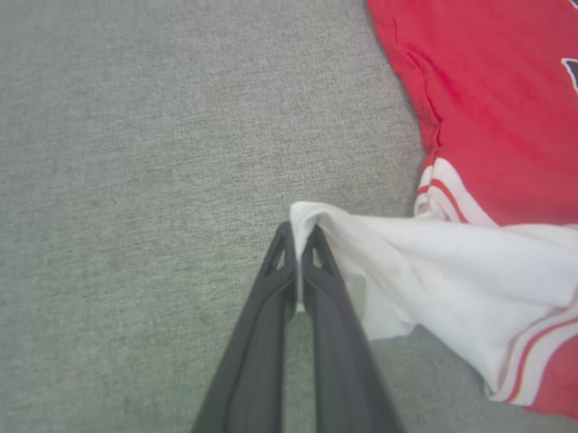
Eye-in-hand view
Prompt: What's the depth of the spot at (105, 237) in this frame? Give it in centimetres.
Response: It's roughly 13.0 cm from the lens.

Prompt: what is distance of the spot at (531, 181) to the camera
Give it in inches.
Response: 4.8 in from the camera.

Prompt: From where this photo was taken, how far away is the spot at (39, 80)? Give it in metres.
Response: Roughly 0.164 m.

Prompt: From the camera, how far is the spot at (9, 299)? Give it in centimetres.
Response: Estimated at 12.6 cm.

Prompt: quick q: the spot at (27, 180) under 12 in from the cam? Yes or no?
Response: Yes

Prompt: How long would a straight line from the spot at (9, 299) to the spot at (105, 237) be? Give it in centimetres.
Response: That's roughly 4.5 cm.

